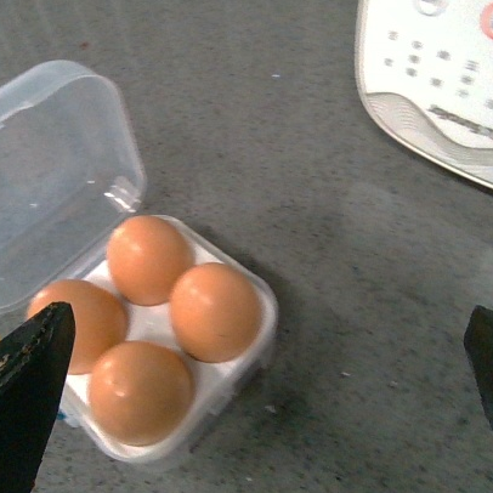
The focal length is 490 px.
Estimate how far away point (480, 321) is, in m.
0.10
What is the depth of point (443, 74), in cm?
24.2
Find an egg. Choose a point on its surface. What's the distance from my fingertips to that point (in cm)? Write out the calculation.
Where the fingertips would meet: at (261, 321), depth ≈ 10.0 cm
Egg: at (140, 385), depth ≈ 18.5 cm
Forward = object depth - fingertip depth = 18.5 - 10.0 = 8.5 cm
Right of the fingertips ≈ -4.0 cm
Down from the fingertips ≈ 4.4 cm
Distance = √(forward² + right² + down²) = √(8.5² + (-4.0)² + 4.4²) = 10.4 cm
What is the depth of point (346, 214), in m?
0.29
